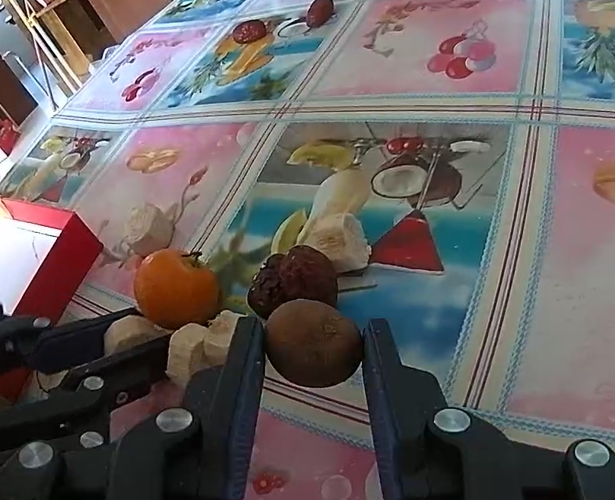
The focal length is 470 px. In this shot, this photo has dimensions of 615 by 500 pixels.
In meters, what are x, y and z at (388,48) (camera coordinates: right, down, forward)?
(0.050, -0.123, 0.267)

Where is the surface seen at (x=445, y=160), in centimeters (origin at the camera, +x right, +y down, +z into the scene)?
(6.0, -3.8, 19.4)

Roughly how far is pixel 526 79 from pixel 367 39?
0.391 feet

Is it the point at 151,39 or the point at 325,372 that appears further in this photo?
the point at 151,39

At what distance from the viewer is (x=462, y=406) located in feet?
0.438

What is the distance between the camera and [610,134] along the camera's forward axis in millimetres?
165

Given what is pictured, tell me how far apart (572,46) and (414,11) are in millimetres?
119

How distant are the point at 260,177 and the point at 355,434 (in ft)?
0.465

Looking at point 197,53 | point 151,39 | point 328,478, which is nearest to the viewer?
point 328,478

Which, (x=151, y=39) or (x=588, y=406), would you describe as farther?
(x=151, y=39)

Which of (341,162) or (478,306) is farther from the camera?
(341,162)

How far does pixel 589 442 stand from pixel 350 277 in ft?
0.391

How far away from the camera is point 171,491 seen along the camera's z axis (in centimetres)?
6.7

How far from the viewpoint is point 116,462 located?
0.068 metres

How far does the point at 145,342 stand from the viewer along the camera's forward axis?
171 mm

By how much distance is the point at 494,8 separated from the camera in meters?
0.253

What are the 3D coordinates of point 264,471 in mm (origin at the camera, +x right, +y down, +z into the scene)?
(-14, 74, 145)

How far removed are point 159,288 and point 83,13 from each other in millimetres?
2145

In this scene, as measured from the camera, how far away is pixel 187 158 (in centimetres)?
27.7

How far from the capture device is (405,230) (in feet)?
0.597

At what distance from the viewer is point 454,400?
0.135 metres

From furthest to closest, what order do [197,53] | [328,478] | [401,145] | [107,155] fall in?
[197,53] → [107,155] → [401,145] → [328,478]

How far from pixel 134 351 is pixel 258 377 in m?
0.078
